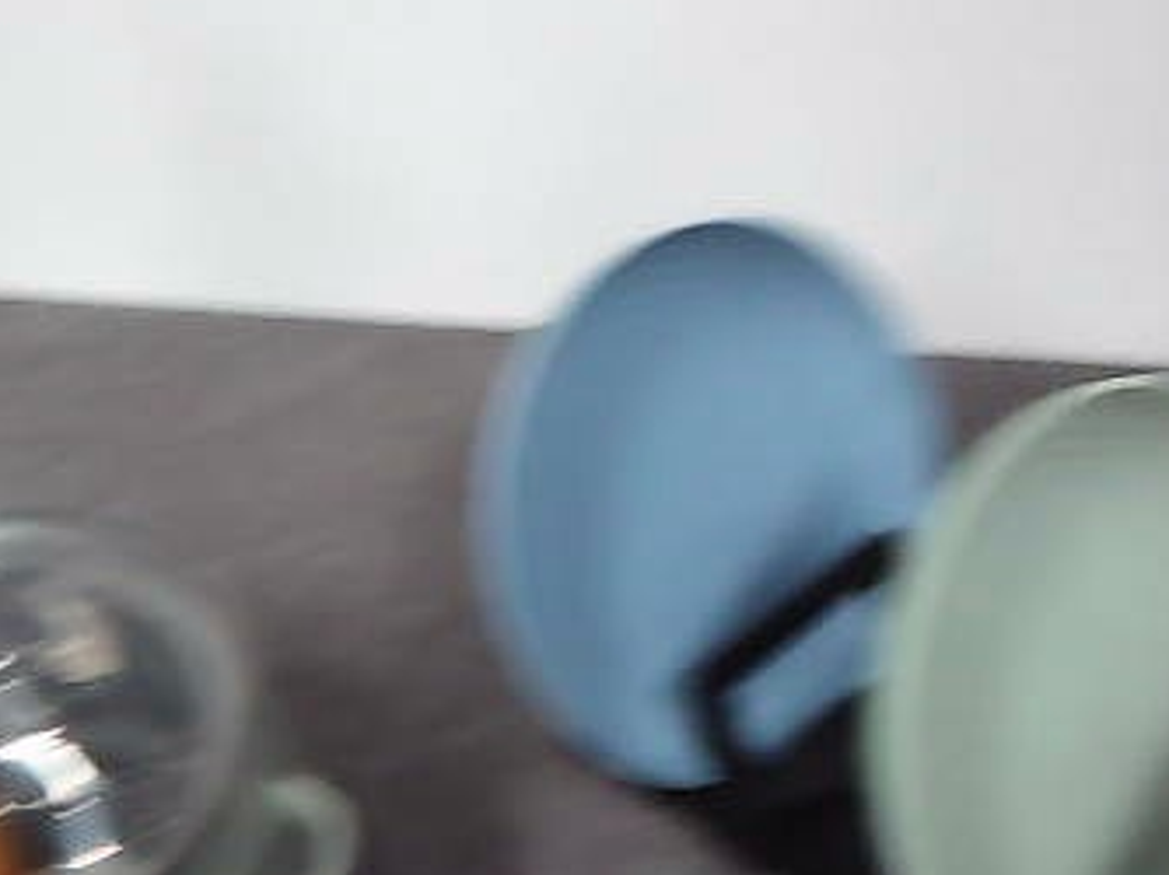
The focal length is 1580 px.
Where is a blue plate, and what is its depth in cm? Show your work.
Location: (719, 425)
Edges: (522, 687), (837, 272)
Apparent size = √((837 - 522)² + (687 - 272)²) = 521 px
True size ≈ 18.8 cm
Distance from the camera = focal length · true size / apparent size = 1580 · 18.8 / 521 = 57.0 cm
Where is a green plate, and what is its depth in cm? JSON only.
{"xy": [1139, 628], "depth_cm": 48.2}
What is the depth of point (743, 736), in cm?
55.8
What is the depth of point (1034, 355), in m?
0.756
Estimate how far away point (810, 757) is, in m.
0.567
